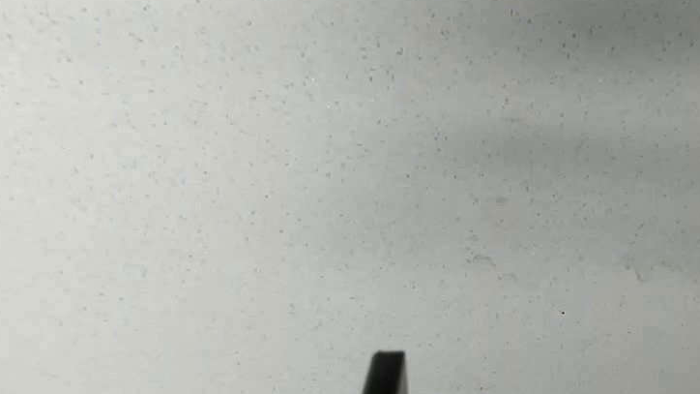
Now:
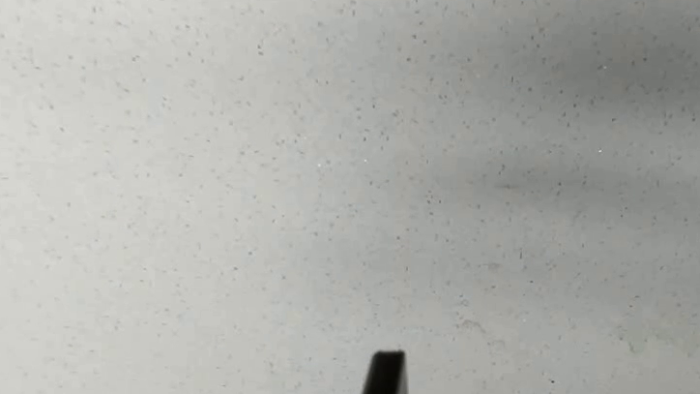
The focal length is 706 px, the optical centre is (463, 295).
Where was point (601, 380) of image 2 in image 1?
[610, 310]
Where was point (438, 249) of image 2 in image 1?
[447, 185]
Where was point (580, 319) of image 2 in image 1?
[587, 250]
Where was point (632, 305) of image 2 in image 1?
[638, 234]
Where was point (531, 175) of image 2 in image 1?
[534, 108]
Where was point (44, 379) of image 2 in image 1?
[78, 328]
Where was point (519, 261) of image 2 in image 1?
[526, 195]
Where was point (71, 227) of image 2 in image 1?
[94, 178]
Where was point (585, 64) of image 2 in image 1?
out of view
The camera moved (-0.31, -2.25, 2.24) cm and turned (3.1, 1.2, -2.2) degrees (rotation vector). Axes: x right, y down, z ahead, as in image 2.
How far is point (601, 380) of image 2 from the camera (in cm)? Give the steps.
In image 1: (610, 310)
Lens distortion: small
With the camera's turn undone = (610, 310) rotated by (-3.1, -1.2, 2.2) degrees = (594, 353)
Shift in y = 353 - 380 = -27 px
Pixels from centre = 353 - 295 = 58 px
Depth = (focal length * move down - pixels from centre * move ahead) / shift = (706 * (-2.25) - 58 * 2.24) / (-27) = (-1588.5 - 129.92) / (-27) = -1718.42 / (-27) = 63.6 cm
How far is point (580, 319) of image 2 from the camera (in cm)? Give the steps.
In image 1: (587, 250)
Lens distortion: small
With the camera's turn undone = (587, 250) rotated by (-3.1, -1.2, 2.2) degrees = (572, 293)
Shift in y = 293 - 319 = -26 px
Pixels from centre = 293 - 295 = -2 px
Depth = (focal length * move down - pixels from centre * move ahead) / shift = (706 * (-2.25) - (-2) * 2.24) / (-26) = (-1588.5 - (-4.48)) / (-26) = -1584.02 / (-26) = 60.9 cm
